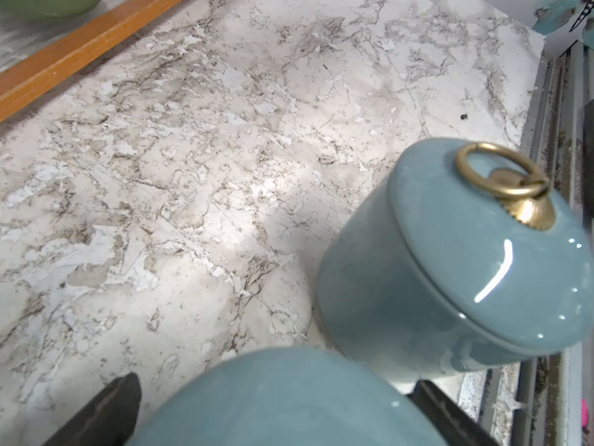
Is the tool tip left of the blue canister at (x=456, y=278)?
Yes.
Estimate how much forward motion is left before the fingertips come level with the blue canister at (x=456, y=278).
Estimated 0.8 centimetres.
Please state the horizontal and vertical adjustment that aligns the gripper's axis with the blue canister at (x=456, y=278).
It's 5.2 centimetres right and 3.4 centimetres up.
